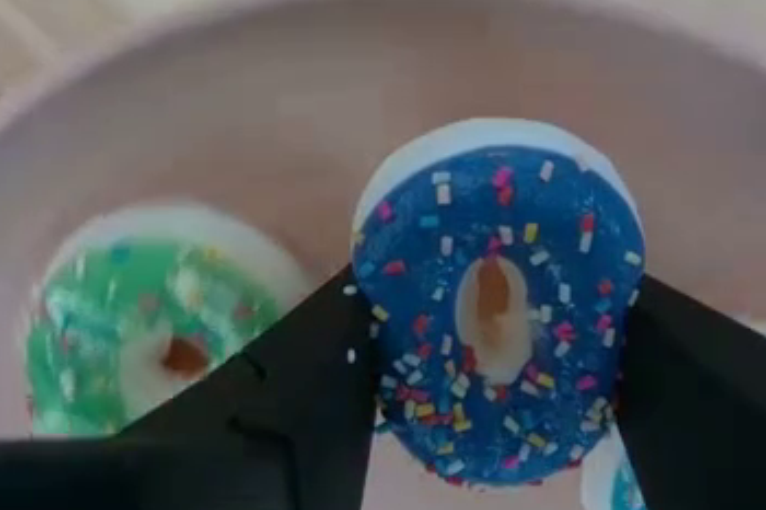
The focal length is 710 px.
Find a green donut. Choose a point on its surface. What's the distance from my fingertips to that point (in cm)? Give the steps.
Where the fingertips would meet: at (487, 286), depth ≈ 10.9 cm
Green donut: at (145, 322), depth ≈ 11.4 cm
Forward = object depth - fingertip depth = 11.4 - 10.9 = 0.5 cm
Right of the fingertips ≈ -5.5 cm
Down from the fingertips ≈ 0.7 cm
Distance = √(forward² + right² + down²) = √(0.5² + (-5.5)² + 0.7²) = 5.6 cm
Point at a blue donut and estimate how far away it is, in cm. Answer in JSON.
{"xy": [500, 311], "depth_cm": 8.9}
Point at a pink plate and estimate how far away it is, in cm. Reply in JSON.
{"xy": [71, 141], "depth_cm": 11.6}
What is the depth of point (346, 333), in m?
0.08
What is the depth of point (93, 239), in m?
0.11
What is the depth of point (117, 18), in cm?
12.0
